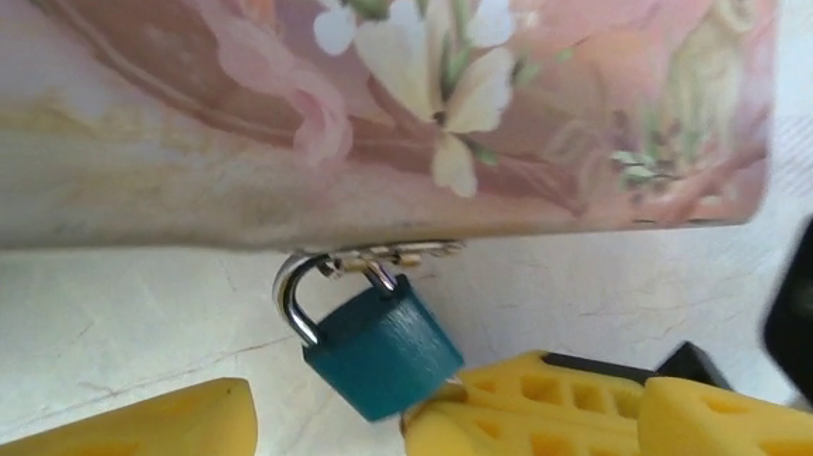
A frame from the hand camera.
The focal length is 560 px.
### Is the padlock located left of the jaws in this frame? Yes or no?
yes

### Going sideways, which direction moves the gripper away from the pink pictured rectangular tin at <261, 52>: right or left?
right

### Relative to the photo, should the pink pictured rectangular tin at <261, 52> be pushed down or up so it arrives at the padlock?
down

